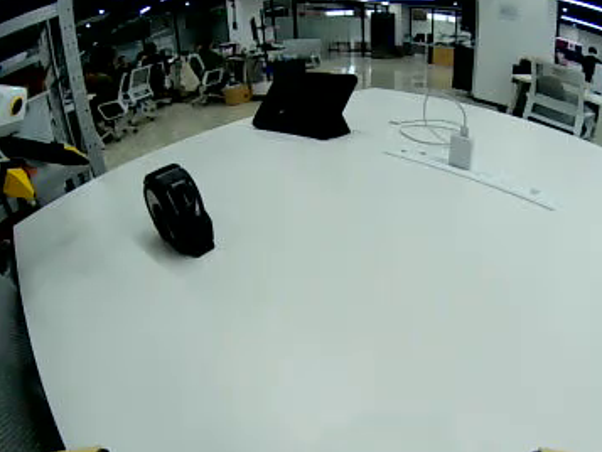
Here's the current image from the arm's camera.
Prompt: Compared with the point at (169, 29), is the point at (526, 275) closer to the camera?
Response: Yes.

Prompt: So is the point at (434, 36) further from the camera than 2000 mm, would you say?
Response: Yes.

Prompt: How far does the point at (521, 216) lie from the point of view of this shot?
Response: ~404 mm.

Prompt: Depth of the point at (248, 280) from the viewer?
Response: ~328 mm.

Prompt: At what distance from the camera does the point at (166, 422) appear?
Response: ~203 mm.

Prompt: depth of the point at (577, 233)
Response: ~367 mm.

